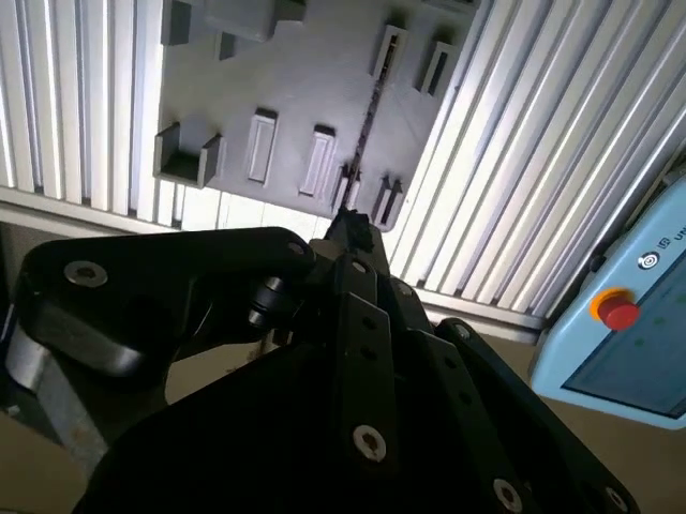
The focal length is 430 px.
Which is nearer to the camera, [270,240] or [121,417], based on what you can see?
[121,417]

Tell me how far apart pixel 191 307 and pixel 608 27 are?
358 mm

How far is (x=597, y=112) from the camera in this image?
0.333 metres

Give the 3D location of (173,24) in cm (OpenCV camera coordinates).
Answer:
(-10.9, -15.0, 27.0)

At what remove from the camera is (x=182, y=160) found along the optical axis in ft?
1.109

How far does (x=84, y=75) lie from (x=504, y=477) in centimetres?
38.0

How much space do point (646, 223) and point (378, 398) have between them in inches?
14.26

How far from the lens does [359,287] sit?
0.356 ft

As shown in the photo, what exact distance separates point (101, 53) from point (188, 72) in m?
0.066

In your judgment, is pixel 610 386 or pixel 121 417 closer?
pixel 121 417

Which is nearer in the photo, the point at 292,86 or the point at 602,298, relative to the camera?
the point at 292,86

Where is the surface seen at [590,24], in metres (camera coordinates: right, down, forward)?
(0.178, -0.167, 0.302)

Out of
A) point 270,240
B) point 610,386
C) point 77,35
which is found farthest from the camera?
point 610,386

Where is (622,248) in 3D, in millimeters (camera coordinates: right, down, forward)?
(236, -6, 354)

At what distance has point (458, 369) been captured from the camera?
0.299 feet

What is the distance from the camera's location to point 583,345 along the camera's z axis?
399mm

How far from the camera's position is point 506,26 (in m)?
0.303

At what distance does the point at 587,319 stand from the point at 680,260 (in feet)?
0.286

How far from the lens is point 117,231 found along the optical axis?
39.0 cm

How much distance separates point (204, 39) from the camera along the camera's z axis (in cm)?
30.3

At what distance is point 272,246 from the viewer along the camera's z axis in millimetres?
106

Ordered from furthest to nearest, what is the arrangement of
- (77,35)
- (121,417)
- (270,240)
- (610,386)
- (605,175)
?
(610,386) > (605,175) > (77,35) > (270,240) > (121,417)

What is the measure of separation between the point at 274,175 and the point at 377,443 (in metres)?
0.309
